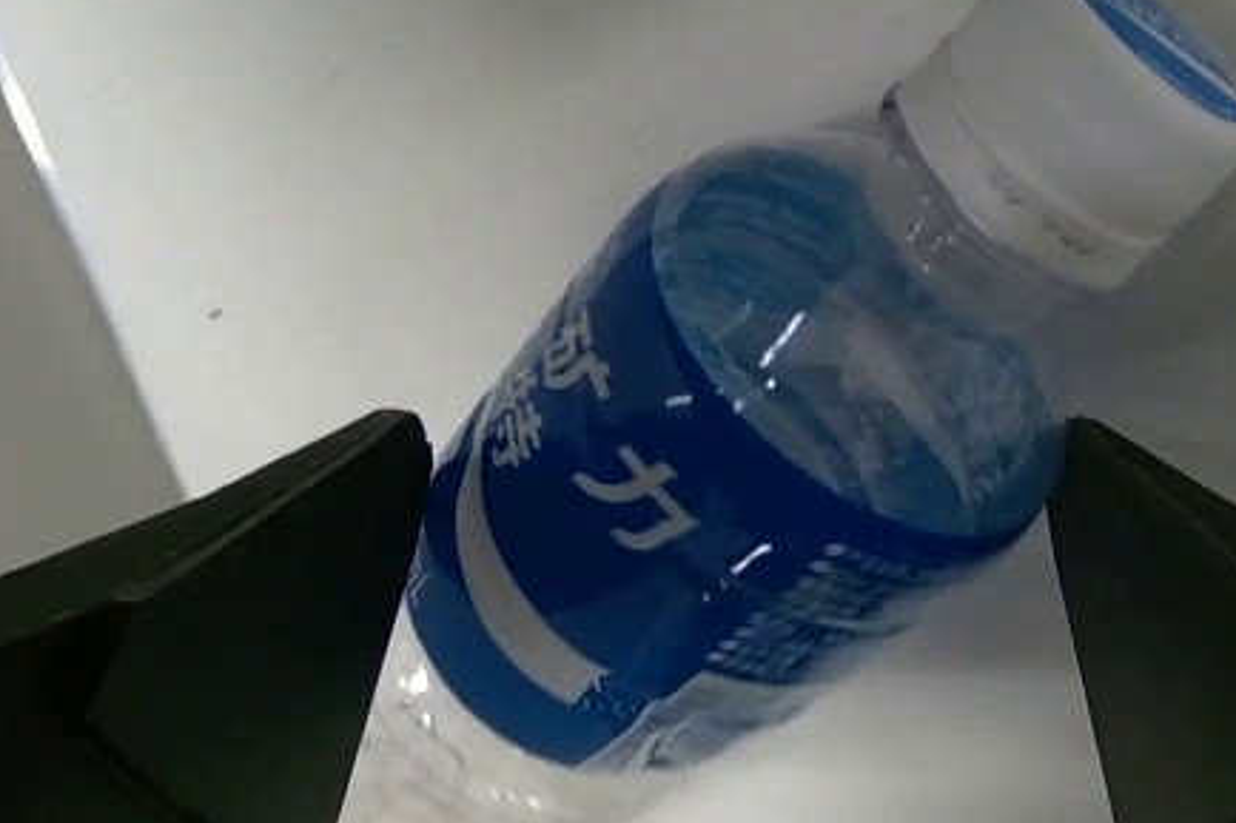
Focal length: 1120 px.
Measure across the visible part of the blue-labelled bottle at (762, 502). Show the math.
True span ≈ 5.1 cm
Edge pixels: (584, 271), (875, 647)
Span in the image = √((875 - 584)² + (647 - 271)²) = 475 px
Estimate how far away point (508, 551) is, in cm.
12.2
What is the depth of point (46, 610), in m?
0.082
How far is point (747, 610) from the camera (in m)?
0.113
